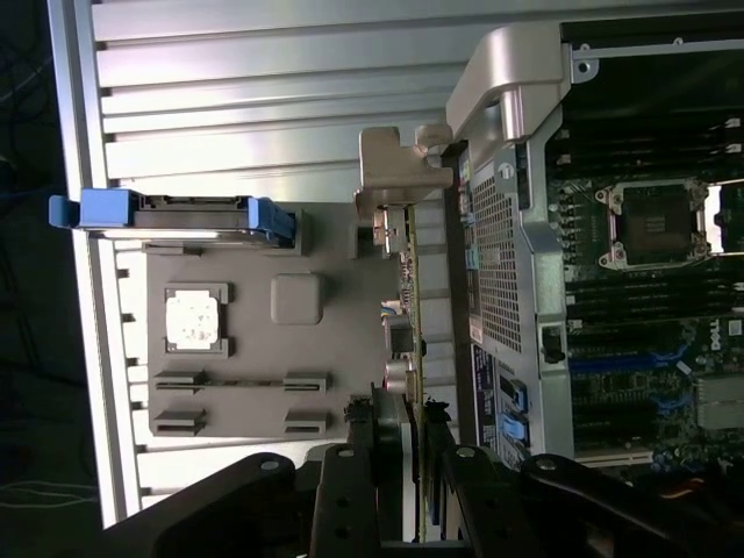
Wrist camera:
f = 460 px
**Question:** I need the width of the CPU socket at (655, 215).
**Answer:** 8.3 centimeters

